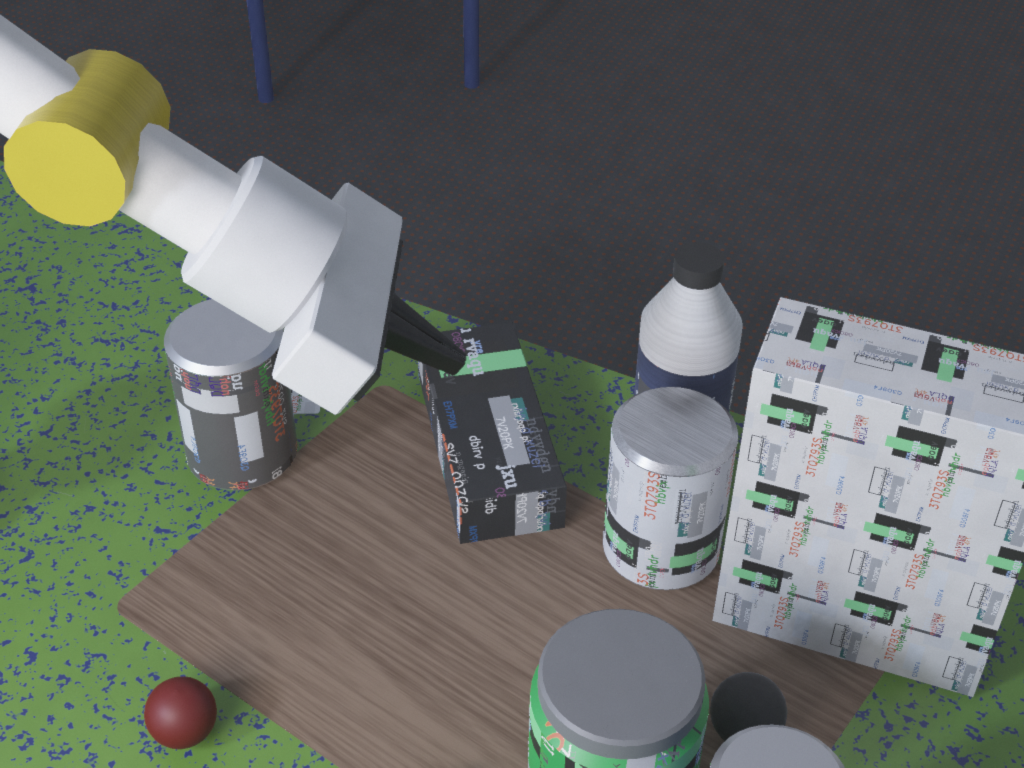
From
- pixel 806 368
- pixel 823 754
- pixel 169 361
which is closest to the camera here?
pixel 823 754

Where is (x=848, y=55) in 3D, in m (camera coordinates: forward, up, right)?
(2.896, 0.631, 0.647)

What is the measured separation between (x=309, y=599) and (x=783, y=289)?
62.04 inches

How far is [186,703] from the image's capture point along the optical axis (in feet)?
2.70

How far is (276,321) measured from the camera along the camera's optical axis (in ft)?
2.41

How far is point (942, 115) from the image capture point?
9.006 feet

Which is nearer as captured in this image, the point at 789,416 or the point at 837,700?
the point at 789,416

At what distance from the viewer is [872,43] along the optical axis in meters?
2.93

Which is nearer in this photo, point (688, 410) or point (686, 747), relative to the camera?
point (686, 747)

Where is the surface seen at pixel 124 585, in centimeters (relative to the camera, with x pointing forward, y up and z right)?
(93.2, -12.5, -24.0)

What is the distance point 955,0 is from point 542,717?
2.65m

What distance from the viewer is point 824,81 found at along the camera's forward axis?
9.272 feet

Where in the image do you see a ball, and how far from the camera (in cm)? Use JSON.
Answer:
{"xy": [180, 712], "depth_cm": 82.2}

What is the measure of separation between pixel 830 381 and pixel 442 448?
0.994 feet

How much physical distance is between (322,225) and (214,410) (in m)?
0.25

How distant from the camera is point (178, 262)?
45.95 inches

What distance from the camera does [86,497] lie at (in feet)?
3.23

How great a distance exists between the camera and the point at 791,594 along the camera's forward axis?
0.88 metres
